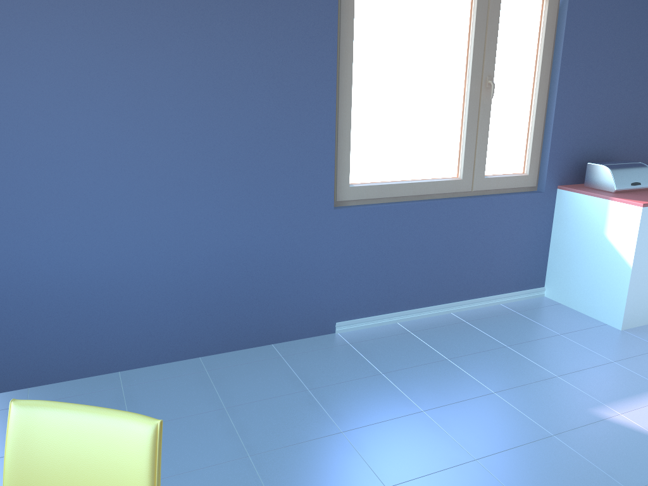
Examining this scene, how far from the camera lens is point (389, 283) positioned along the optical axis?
323cm

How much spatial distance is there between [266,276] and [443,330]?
1094mm

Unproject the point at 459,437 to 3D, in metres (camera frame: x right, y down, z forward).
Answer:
(0.54, 0.78, 2.24)

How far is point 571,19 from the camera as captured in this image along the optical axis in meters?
3.29

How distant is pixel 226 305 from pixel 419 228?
3.86 ft

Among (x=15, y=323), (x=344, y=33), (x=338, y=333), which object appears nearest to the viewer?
(x=15, y=323)

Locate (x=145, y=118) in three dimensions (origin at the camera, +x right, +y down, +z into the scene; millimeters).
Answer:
(-782, -546, 2463)

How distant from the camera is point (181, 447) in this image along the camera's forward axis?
2.16 meters

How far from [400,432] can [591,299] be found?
1.81 m

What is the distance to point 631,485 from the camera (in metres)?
1.99

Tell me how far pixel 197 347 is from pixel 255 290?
1.35ft

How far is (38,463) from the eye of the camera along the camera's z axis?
3.82 ft

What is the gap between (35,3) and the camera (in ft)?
7.18

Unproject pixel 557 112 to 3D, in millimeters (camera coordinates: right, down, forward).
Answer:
(1428, -798, 3427)

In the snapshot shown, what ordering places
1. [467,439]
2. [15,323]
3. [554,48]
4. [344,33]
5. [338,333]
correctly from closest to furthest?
[467,439]
[15,323]
[344,33]
[338,333]
[554,48]

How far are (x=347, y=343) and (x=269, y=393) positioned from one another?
632mm

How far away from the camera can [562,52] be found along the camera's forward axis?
3.32 meters

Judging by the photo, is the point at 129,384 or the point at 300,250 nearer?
the point at 129,384

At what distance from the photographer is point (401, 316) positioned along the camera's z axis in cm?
332

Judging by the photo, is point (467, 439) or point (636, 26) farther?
point (636, 26)

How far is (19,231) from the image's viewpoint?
2371 mm

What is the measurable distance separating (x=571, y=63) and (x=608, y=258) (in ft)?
3.89

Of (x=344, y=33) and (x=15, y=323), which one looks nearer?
(x=15, y=323)
